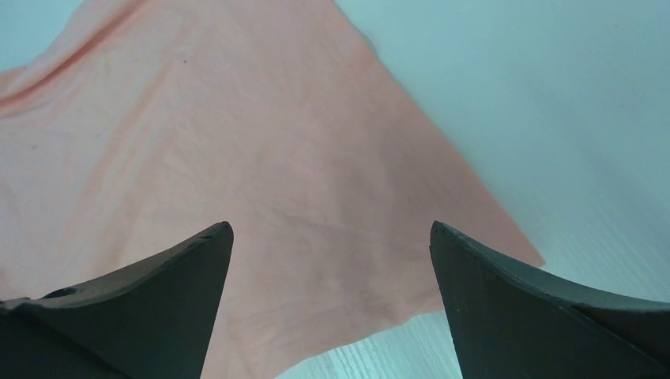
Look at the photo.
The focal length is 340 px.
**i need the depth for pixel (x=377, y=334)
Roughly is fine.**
Roughly 20 cm.

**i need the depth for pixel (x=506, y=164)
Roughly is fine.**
Roughly 19 cm.

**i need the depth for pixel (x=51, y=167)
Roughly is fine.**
Roughly 33 cm.

